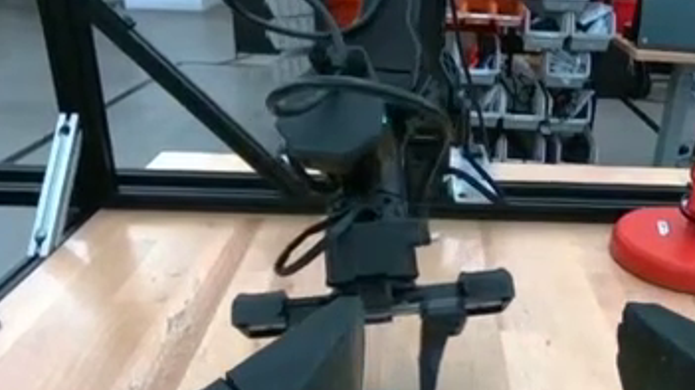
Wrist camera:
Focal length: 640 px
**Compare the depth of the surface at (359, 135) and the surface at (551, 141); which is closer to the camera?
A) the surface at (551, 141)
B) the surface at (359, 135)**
B)

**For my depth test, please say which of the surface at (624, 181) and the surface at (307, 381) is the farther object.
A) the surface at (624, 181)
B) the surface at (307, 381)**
A)

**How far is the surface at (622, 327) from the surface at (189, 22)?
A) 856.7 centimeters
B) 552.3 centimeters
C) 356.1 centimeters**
B)

